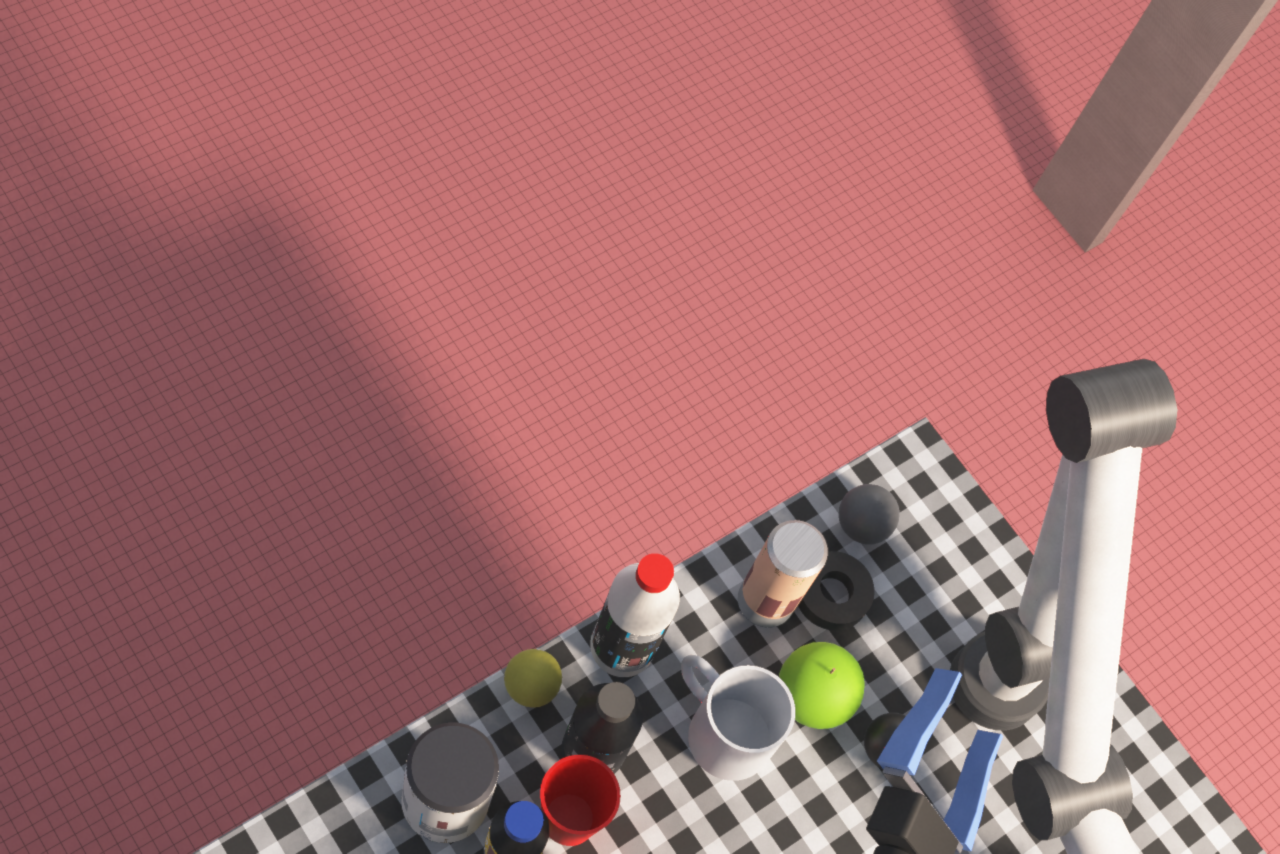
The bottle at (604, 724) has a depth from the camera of 1.46 m.
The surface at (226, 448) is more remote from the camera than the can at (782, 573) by 1.07 m.
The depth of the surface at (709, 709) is 1.51 m.
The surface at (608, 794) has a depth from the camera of 1.50 m.
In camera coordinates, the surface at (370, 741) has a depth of 2.45 m.
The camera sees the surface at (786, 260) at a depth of 2.90 m.
